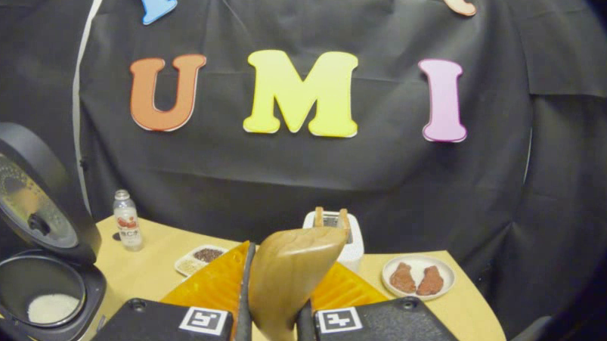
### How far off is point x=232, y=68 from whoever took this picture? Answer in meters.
The depth is 0.725 meters.

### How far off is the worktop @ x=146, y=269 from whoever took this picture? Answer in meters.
The depth is 0.473 meters.

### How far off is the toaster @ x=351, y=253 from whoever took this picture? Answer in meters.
The depth is 0.430 meters.

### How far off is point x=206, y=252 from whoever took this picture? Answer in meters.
The depth is 0.599 meters.

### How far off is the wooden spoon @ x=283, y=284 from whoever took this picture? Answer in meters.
The depth is 0.081 meters.

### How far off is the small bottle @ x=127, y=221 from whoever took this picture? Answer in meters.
The depth is 0.501 meters.

